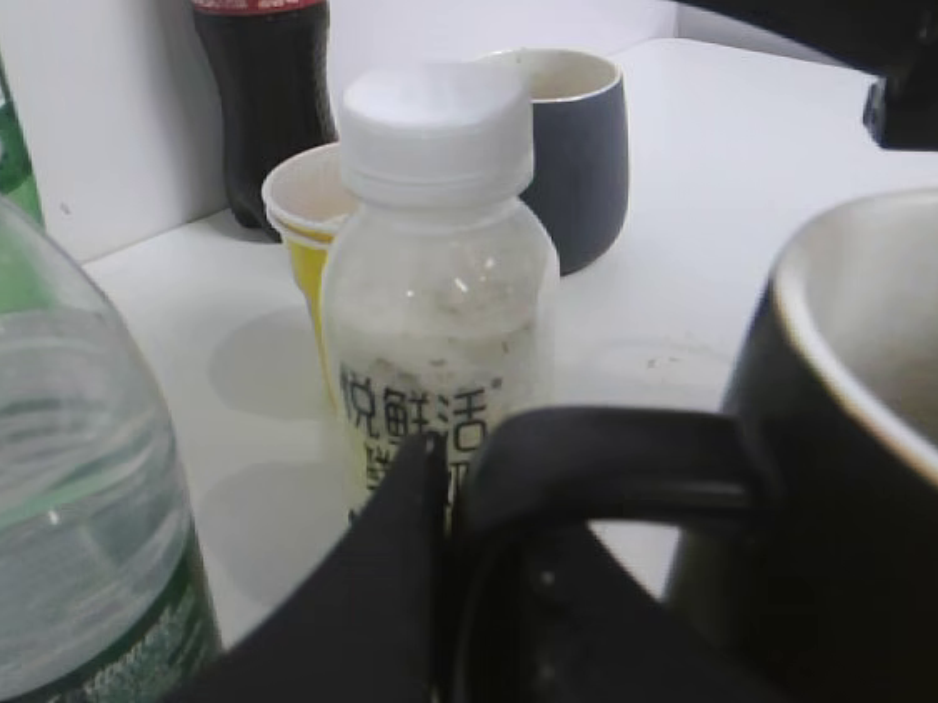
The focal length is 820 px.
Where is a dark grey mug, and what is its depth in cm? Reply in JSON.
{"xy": [582, 145], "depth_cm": 34.5}
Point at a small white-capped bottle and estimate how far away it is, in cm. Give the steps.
Position in the image: (440, 287)
Opposite edges: (323, 286), (557, 267)
Size in pixels = √((557 − 323)² + (286 − 267)²) = 235 px
Actual size ≈ 5.2 cm
Distance from the camera = focal length × actual size / size in pixels = 820 × 5.2 / 235 = 18.1 cm
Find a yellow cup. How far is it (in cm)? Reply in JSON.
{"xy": [302, 202], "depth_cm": 27.6}
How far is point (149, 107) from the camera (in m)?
0.40
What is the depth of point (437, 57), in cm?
52.9
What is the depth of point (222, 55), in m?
0.38
